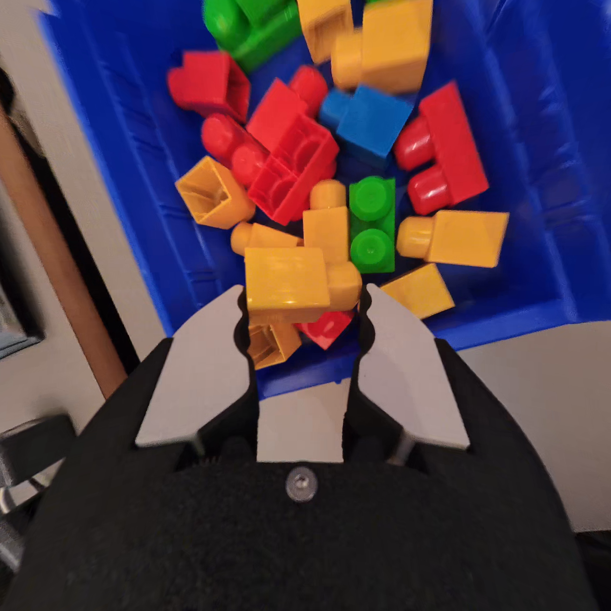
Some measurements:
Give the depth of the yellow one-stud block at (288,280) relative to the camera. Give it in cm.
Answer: 11.7cm
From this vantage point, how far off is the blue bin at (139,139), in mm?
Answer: 168mm
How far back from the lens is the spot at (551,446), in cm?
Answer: 19.0cm
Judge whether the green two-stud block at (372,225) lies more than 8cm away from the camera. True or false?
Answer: True
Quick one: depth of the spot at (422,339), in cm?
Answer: 8.9cm
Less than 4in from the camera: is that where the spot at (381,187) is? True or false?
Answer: False
